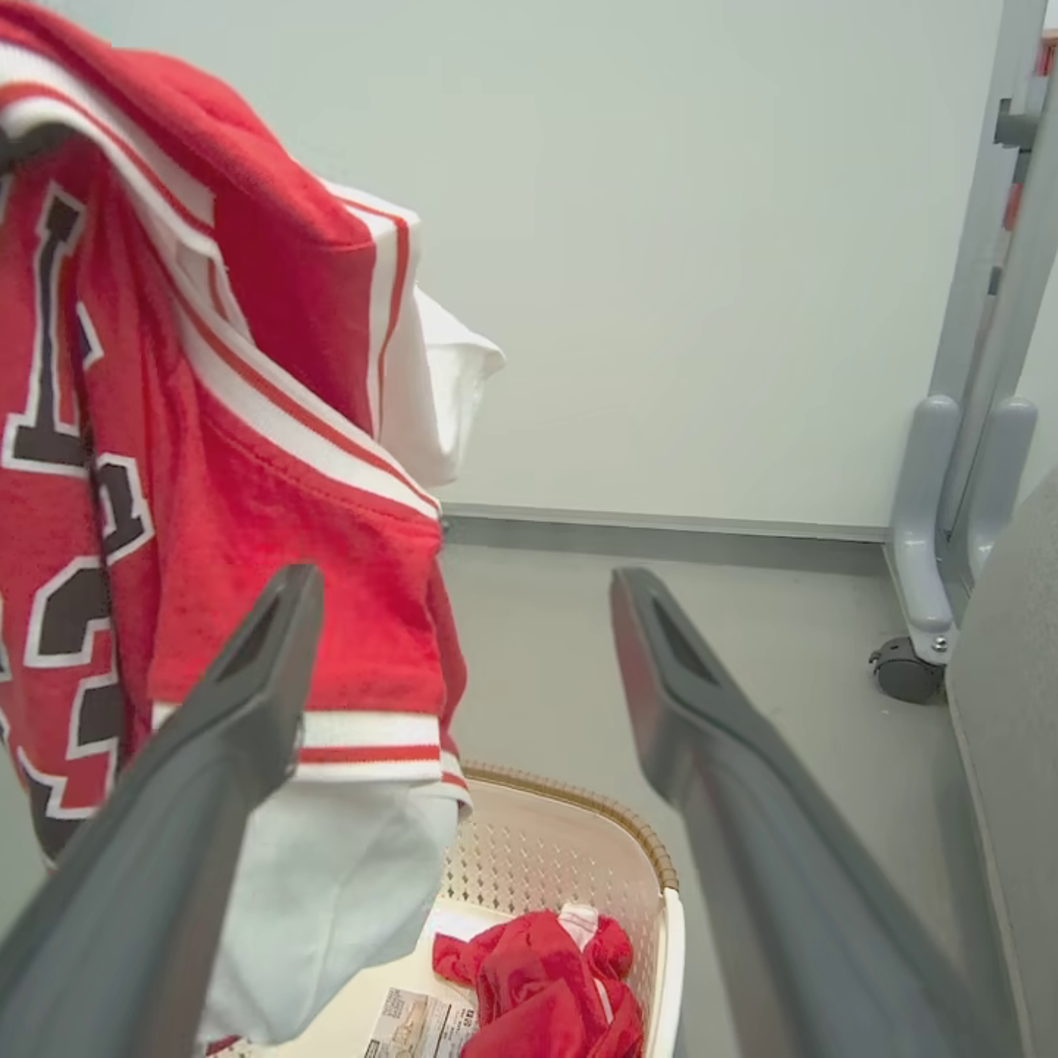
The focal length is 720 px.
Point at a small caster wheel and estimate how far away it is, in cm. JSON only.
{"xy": [907, 678], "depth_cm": 66.6}
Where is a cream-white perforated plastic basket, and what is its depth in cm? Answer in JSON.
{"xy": [554, 847], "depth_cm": 49.5}
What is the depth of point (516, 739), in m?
0.71
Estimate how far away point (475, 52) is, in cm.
67.7
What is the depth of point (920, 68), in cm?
57.8
